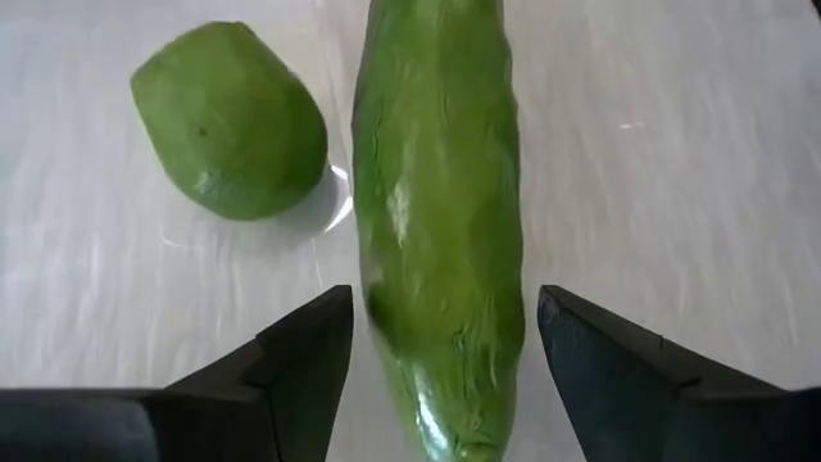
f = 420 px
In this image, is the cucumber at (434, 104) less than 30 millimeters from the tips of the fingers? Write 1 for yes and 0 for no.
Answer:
0
